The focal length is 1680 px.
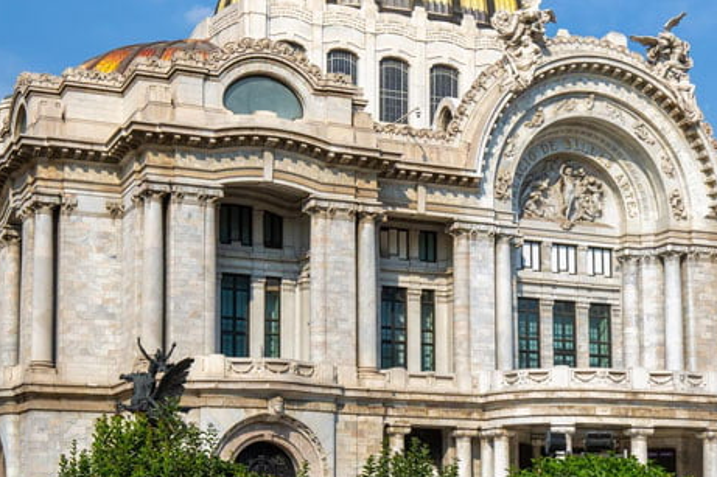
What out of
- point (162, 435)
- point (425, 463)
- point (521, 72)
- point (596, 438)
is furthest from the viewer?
point (521, 72)

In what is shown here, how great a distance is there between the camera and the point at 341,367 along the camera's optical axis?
2294 inches

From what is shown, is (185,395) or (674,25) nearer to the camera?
(185,395)

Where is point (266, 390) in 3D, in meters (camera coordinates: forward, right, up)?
(54.86, -2.96, -4.93)

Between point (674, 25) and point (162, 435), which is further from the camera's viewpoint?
point (674, 25)

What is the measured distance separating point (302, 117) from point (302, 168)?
207 centimetres

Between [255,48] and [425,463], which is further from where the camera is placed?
[255,48]

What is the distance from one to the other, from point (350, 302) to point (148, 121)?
942 cm

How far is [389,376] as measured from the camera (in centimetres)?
6039

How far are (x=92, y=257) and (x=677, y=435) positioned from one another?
74.0ft

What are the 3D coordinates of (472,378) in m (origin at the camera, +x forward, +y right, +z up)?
(62.13, 4.20, -5.17)

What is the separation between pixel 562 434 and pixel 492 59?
72.9 ft

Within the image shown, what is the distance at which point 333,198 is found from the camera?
58.7 m

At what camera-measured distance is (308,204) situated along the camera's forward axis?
192 ft

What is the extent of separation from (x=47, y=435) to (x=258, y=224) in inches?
414

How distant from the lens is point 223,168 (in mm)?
57288

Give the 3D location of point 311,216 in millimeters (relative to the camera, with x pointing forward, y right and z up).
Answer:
(58740, -1623, 762)

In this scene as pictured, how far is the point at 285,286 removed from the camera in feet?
201

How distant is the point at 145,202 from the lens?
56887mm

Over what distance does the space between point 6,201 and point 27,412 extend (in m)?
9.55

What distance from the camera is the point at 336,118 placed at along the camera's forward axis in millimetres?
59469

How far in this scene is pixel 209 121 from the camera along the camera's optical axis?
188ft

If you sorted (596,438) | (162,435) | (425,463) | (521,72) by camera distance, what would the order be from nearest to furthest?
(162,435)
(425,463)
(596,438)
(521,72)
